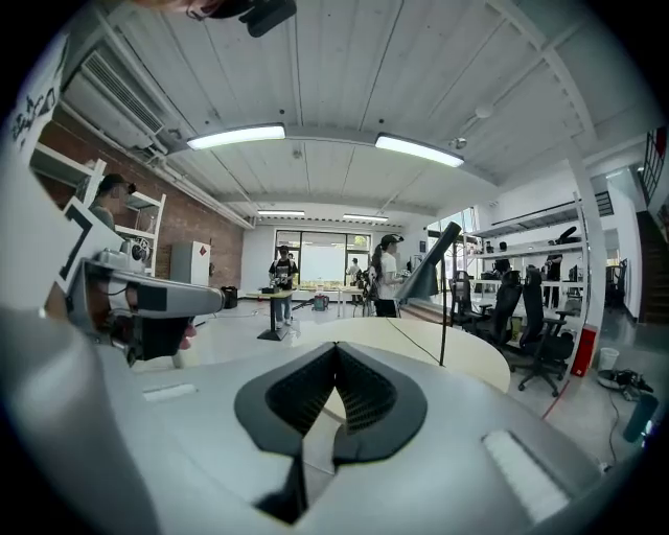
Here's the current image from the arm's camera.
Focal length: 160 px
- distance from camera to point (273, 156): 6 feet
- camera-nearest of point (239, 329) and point (230, 311): Point (239, 329)
- point (448, 213) depth (from camera): 9 feet
- point (208, 221) range from camera: 9 feet
- camera range to point (230, 205): 11 feet
- sensor-to-point (307, 285) distance: 14 feet
- point (208, 221) distance from point (307, 285): 9 feet
